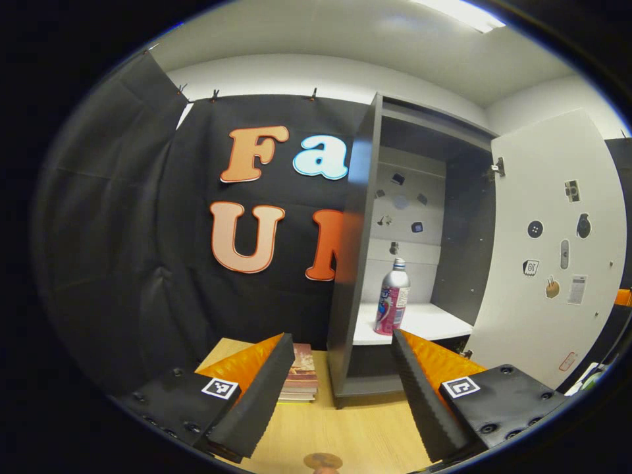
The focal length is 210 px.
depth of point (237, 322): 84.9cm
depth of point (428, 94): 92.5cm
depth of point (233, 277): 84.4cm
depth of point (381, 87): 88.9cm
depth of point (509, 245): 32.9cm
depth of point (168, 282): 78.1cm
